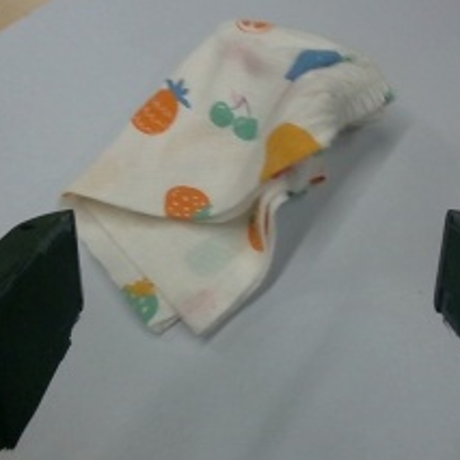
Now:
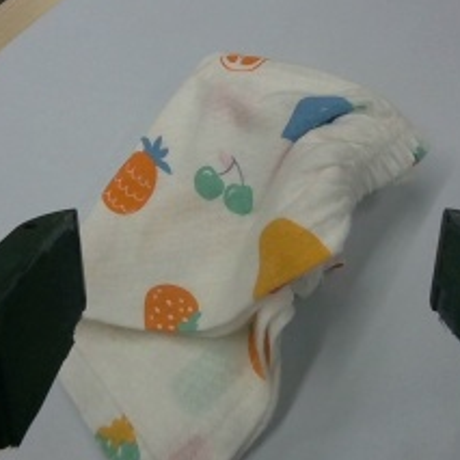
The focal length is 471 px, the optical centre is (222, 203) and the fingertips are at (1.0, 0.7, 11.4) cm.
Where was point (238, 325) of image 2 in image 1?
[243, 209]
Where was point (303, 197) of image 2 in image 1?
[302, 110]
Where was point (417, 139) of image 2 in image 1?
[388, 86]
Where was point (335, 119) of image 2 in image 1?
[328, 65]
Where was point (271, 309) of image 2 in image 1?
[271, 192]
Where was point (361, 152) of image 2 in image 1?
[346, 87]
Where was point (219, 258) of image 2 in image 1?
[227, 169]
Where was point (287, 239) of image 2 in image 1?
[288, 136]
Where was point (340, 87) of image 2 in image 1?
[332, 46]
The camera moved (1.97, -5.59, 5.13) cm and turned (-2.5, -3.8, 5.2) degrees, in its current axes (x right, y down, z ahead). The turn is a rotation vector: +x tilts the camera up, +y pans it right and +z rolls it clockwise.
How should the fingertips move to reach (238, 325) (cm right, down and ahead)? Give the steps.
Same point in image 1: (243, 209)
Lens distortion: small
Without the rotation = (243, 209) rotated by (2.5, 3.8, -5.2) degrees = (274, 185)
Disparity in y = 185 − 325 = -140 px
Pixels from centre = 185 − 203 = -18 px
Depth = (focal length × move down − pixels from centre × move ahead) / disparity = (471 × (-5.59) − (-18) × 5.13) / (-140) = (-2632.89 − (-92.34)) / (-140) = -2540.55 / (-140) = 18.1 cm
Right of the camera = (x − centre x) × depth / focal length = (238 − 222) × 18.1 / 471 = 0.6 cm
Down from the camera = (y − centre y) × depth / focal length = (325 − 203) × 18.1 / 471 = 4.7 cm
Offset = (right, down, depth) − fingertips = (0.6, 4.7, 18.1) − (1.0, 0.7, 11.4) = (-0.4, 4.0, 6.7) cm
Would the fingertips close on that exact spot? no
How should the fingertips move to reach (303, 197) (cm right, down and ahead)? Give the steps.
Same point in image 1: (302, 110)
Lens distortion: small
Without the rotation = (302, 110) rotated by (2.5, 3.8, -5.2) degrees = (326, 79)
Disparity in y = 79 − 197 = -118 px
Pixels from centre = 79 − 203 = -124 px
Depth = (focal length × move down − pixels from centre × move ahead) / disparity = (471 × (-5.59) − (-124) × 5.13) / (-118) = (-2632.89 − (-636.12)) / (-118) = -1996.77 / (-118) = 16.9 cm
Right of the camera = (x − centre x) × depth / focal length = (303 − 222) × 16.9 / 471 = 2.9 cm
Down from the camera = (y − centre y) × depth / focal length = (197 − 203) × 16.9 / 471 = -0.2 cm
Offset = (right, down, depth) − fingertips = (2.9, -0.2, 16.9) − (1.0, 0.7, 11.4) = (1.9, -0.9, 5.5) cm
Would the fingertips close on that exact spot? no
